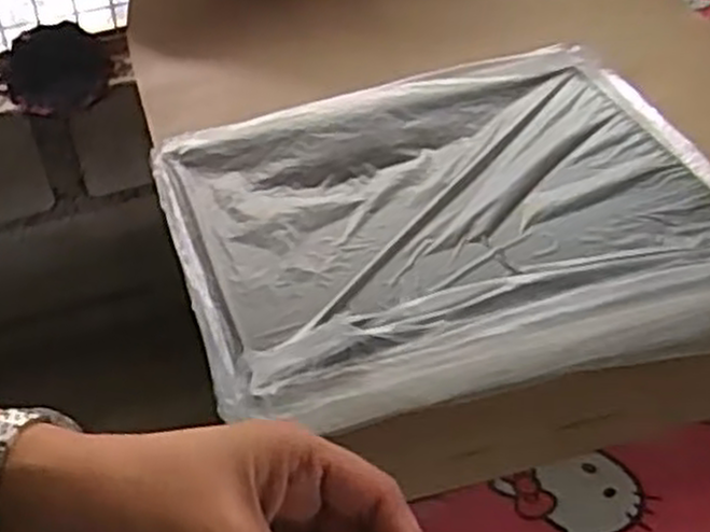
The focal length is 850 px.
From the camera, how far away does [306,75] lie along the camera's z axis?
3.087 feet

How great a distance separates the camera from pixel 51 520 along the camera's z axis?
299mm

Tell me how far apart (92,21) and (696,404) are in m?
1.021

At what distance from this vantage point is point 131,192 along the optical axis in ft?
4.420

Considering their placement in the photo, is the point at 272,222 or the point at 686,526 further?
the point at 272,222

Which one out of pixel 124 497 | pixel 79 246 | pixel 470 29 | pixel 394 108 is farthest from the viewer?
pixel 79 246

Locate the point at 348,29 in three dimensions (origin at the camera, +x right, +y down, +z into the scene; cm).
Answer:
(-0.8, -26.8, 96.6)

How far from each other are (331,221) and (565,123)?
228 mm

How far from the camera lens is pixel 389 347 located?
0.543 metres

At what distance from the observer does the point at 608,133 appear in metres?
0.712

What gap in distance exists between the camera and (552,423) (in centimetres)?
58.2

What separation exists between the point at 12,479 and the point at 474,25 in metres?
0.806

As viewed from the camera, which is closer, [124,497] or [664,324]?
[124,497]

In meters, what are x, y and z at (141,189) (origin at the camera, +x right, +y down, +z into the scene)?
(-0.343, -0.124, 1.348)

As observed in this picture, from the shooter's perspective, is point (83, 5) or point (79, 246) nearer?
point (83, 5)

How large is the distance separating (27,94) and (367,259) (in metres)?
0.842

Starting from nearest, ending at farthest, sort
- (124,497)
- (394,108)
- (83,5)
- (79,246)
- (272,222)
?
(124,497), (272,222), (394,108), (83,5), (79,246)

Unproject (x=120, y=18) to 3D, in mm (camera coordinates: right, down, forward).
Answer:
(-359, -379, 1278)

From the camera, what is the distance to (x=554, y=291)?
558 millimetres

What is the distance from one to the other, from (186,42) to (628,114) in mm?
463

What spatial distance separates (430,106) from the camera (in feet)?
2.392

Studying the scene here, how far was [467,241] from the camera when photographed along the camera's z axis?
2.051 ft

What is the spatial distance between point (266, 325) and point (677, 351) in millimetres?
294
